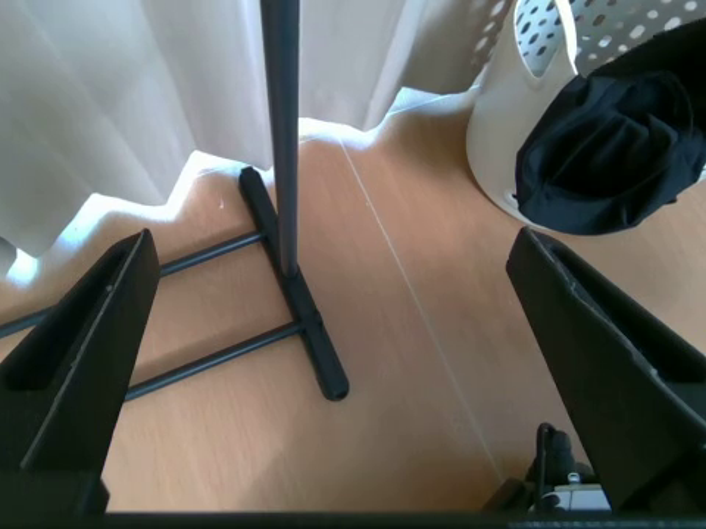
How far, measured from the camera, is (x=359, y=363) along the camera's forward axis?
749mm

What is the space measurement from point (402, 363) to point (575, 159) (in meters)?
0.373

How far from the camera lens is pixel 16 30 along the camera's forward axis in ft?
1.302

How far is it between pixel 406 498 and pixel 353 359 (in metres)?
0.209

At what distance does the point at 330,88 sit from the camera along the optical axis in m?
0.760

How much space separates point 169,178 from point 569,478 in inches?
26.23

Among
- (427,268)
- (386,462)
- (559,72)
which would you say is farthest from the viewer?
(427,268)

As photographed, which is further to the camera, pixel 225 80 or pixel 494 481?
pixel 494 481

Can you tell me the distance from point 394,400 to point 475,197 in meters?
0.380

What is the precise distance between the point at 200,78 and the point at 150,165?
0.152 meters

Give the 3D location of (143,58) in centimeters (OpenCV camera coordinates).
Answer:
(-25.0, -24.7, 54.9)

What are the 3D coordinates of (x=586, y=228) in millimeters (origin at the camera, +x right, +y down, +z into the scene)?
(281, -44, 618)

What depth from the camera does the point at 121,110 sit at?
0.554m

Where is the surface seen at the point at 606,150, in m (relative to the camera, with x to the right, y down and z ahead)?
(0.274, -0.124, 0.555)

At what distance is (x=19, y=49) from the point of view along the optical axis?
1.379 ft

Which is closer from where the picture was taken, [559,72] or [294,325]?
[559,72]

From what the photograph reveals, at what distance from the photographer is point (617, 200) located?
1.882ft

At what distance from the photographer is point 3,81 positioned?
1.559ft

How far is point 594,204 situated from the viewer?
584mm

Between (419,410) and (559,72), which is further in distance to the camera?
(419,410)

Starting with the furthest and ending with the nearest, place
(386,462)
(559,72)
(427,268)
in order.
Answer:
1. (427,268)
2. (386,462)
3. (559,72)

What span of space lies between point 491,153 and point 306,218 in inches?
12.26

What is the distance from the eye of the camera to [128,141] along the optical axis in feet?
1.951
